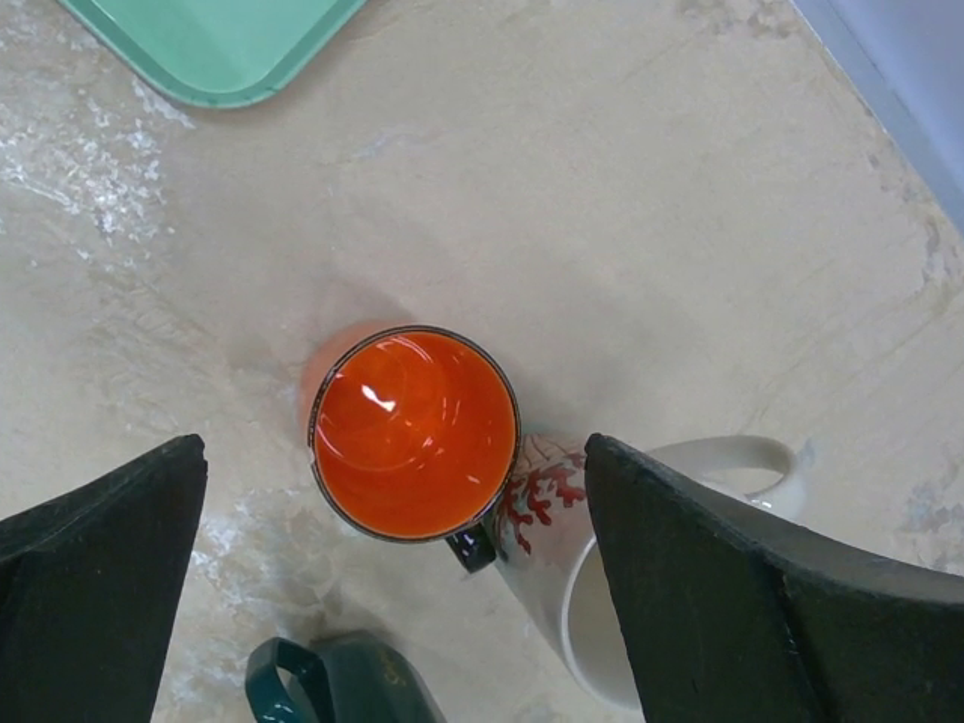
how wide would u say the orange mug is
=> approximately 91 mm
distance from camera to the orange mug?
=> approximately 341 mm
